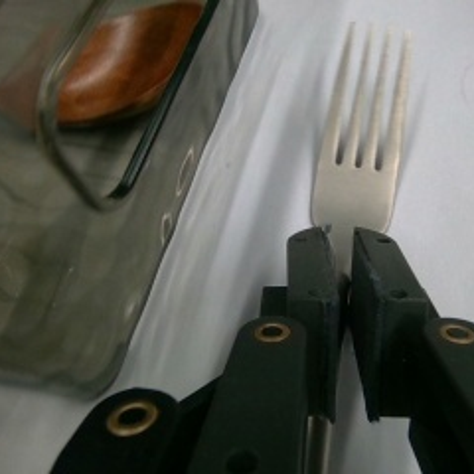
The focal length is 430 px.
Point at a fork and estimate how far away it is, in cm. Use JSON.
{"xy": [354, 194], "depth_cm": 11.3}
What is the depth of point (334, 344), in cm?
7.5
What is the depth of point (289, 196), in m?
0.127
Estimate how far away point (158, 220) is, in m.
0.112
